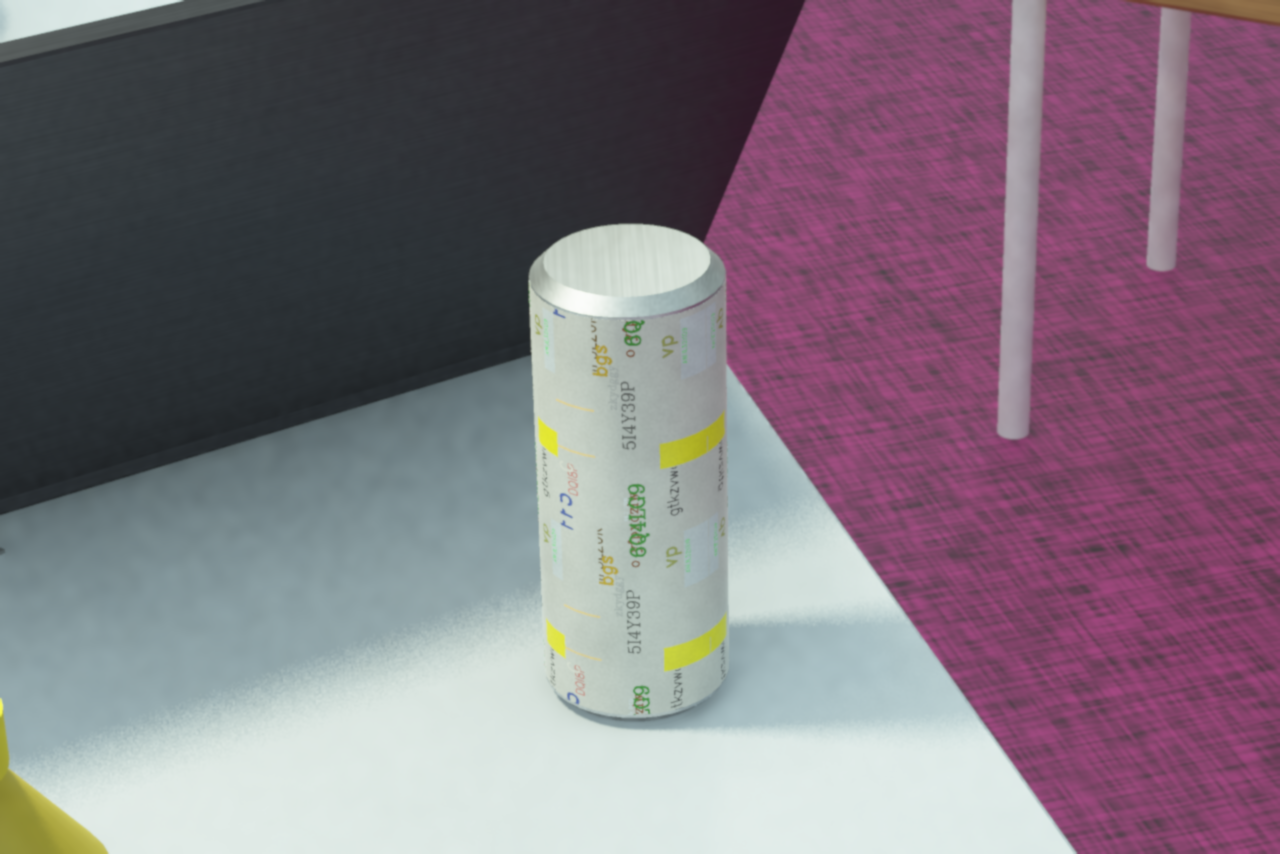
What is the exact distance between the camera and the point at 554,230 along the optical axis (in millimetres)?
1069

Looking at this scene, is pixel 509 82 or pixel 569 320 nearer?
pixel 569 320

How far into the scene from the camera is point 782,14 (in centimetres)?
103.0

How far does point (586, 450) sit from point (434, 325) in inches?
8.03

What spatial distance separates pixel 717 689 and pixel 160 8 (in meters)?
0.25

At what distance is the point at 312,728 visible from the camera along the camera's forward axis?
0.93 meters

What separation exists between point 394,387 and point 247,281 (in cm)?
11.0

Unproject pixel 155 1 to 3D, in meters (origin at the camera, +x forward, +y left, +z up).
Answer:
(1.432, 0.211, 0.185)

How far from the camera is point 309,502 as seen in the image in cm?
104.5

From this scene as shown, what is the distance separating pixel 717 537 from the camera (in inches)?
35.99

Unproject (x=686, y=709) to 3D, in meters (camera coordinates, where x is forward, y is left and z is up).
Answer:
(0.931, -0.013, -0.080)

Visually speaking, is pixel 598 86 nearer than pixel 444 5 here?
No

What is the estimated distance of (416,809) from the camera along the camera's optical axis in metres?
0.90

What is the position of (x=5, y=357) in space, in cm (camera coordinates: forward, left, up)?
(97.0, 18.7, 2.0)

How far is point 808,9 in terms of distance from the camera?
3863 millimetres

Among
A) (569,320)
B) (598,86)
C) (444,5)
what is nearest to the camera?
(569,320)

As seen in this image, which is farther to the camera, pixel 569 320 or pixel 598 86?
pixel 598 86

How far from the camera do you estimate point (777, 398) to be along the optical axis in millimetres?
3017

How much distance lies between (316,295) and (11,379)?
0.335ft

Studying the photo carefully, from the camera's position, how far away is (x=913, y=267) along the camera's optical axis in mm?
3251

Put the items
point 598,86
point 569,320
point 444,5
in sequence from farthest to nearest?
1. point 598,86
2. point 444,5
3. point 569,320

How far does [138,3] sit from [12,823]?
0.81 metres

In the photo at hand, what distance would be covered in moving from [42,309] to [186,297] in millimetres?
50
